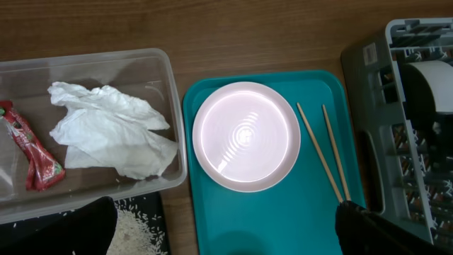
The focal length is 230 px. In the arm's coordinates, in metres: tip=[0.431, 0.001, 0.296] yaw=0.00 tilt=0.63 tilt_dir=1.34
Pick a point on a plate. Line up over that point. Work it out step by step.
Plate: at (245, 134)
Spot straight below the gripper: (196, 174)
Offset right in the image ≈ 0.084 m
Offset up in the image ≈ 0.070 m
Image right, in the arm's axes = (cos(yaw), sin(yaw)) = (cos(0.00), sin(0.00)) = (1.000, 0.000)
Image up, in the arm's axes = (-sin(yaw), cos(yaw)) = (0.000, 1.000)
Move = offset right · image right + offset up · image up = 0.084 · (1.000, 0.000) + 0.070 · (0.000, 1.000) = (0.084, 0.070) m
Target = tip + move = (0.431, 0.001) + (0.084, 0.070) = (0.515, 0.071) m
Length of the move = √(0.084² + 0.070²) = 0.109 m
Lined up to begin with (within 0.02 m)? 0.109 ≥ 0.02, so no
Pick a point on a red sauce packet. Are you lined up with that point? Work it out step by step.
Red sauce packet: at (46, 171)
Spot straight below the gripper: (196, 174)
Offset right in the image ≈ -0.219 m
Offset up in the image ≈ 0.006 m
Image right, in the arm's axes = (cos(yaw), sin(yaw)) = (cos(0.00), sin(0.00)) = (1.000, 0.000)
Image up, in the arm's axes = (-sin(yaw), cos(yaw)) = (0.000, 1.000)
Move = offset right · image right + offset up · image up = -0.219 · (1.000, 0.000) + 0.006 · (0.000, 1.000) = (-0.219, 0.006) m
Target = tip + move = (0.431, 0.001) + (-0.219, 0.006) = (0.212, 0.007) m
Length of the move = √((-0.219)² + 0.006²) = 0.219 m
Lined up (within 0.02 m)? 0.219 ≥ 0.02, so no
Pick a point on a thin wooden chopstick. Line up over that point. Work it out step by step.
Thin wooden chopstick: at (304, 117)
Spot straight below the gripper: (196, 174)
Offset right in the image ≈ 0.197 m
Offset up in the image ≈ 0.104 m
Image right, in the arm's axes = (cos(yaw), sin(yaw)) = (cos(0.00), sin(0.00)) = (1.000, 0.000)
Image up, in the arm's axes = (-sin(yaw), cos(yaw)) = (0.000, 1.000)
Move = offset right · image right + offset up · image up = 0.197 · (1.000, 0.000) + 0.104 · (0.000, 1.000) = (0.197, 0.104) m
Target = tip + move = (0.431, 0.001) + (0.197, 0.104) = (0.628, 0.105) m
Length of the move = √(0.197² + 0.104²) = 0.223 m
Lined up to begin with (within 0.02 m)? 0.223 ≥ 0.02, so no
